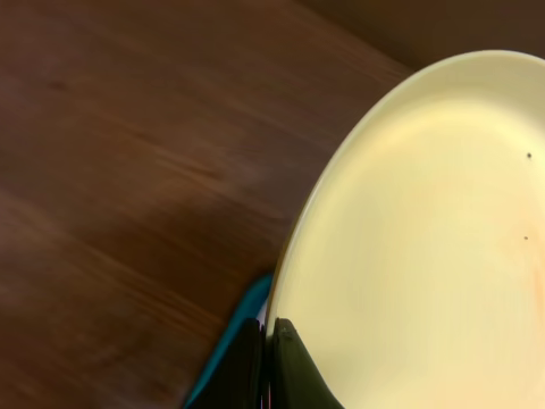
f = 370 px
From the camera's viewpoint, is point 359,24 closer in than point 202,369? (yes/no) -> No
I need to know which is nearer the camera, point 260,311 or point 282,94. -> That's point 260,311.
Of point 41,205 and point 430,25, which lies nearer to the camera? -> Closer: point 41,205
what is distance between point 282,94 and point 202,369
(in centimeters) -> It's about 29.9 cm.
